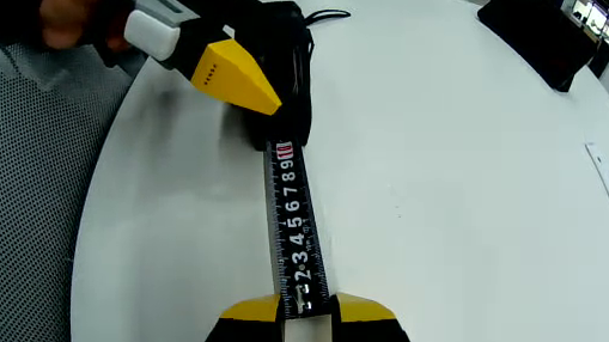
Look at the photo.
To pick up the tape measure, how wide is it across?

Around 24 millimeters, I'd say.

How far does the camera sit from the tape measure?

125 millimeters from the camera.

